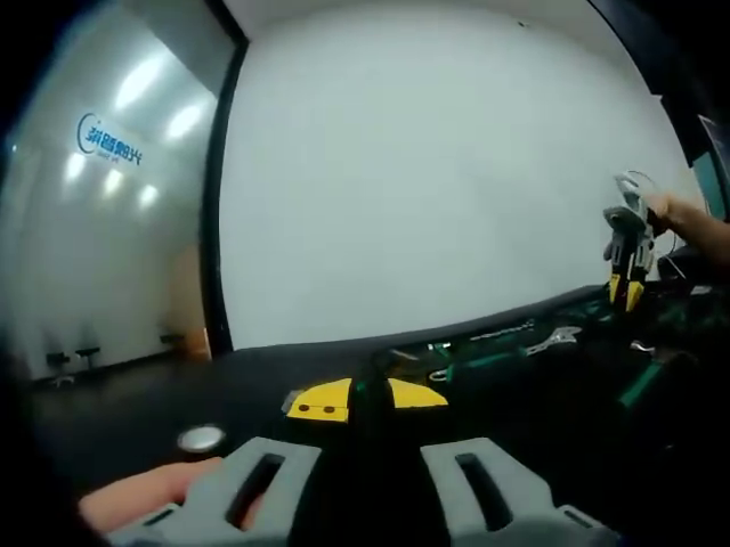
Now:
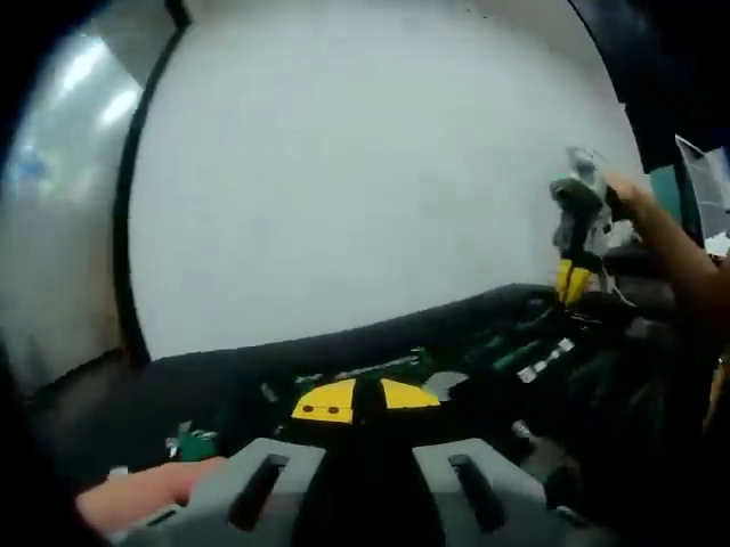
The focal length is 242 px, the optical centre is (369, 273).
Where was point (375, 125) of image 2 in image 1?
[462, 137]
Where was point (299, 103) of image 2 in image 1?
[391, 115]
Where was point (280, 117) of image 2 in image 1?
[375, 128]
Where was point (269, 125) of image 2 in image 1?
[367, 135]
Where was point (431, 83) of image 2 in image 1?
[502, 98]
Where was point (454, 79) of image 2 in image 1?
[520, 93]
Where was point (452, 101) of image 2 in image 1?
[522, 115]
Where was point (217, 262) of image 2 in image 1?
[320, 256]
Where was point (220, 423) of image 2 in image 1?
hidden
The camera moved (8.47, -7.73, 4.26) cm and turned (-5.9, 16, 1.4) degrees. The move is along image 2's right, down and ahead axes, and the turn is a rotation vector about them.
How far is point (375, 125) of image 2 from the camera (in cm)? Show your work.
Same point in image 1: (462, 137)
Lens distortion: too large to triangulate
Depth by eye ≈ 59.8 cm
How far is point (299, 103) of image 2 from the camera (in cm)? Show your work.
Same point in image 1: (391, 115)
Lens distortion: too large to triangulate
Depth by eye ≈ 55.5 cm
